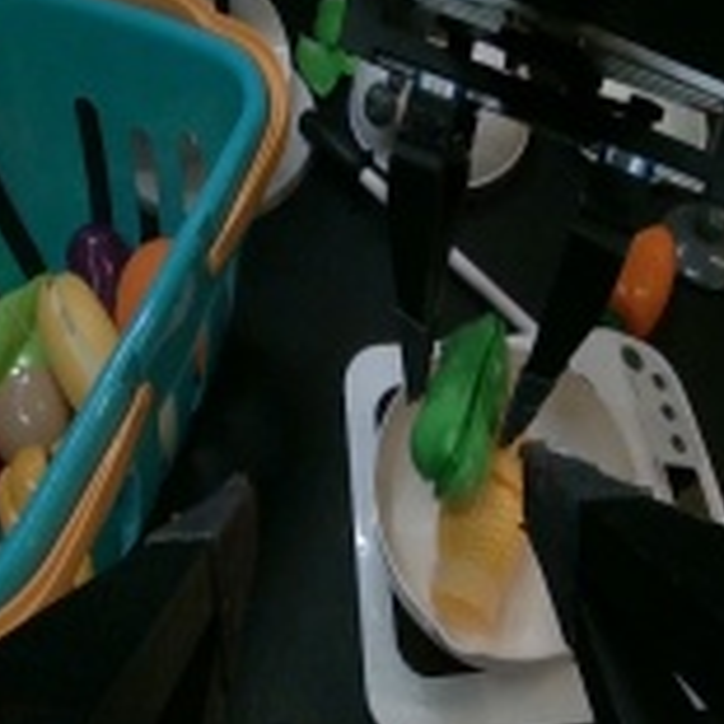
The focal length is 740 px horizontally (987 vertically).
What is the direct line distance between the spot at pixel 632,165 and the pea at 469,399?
About 0.108 meters
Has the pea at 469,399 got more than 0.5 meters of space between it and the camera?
No
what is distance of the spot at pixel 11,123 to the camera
About 0.403 meters
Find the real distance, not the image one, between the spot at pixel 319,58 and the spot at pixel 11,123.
About 0.213 meters
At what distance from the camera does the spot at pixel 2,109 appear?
About 0.398 meters
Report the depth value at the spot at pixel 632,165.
About 0.202 meters
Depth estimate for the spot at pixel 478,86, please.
About 0.217 meters
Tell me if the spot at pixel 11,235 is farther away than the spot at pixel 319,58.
No
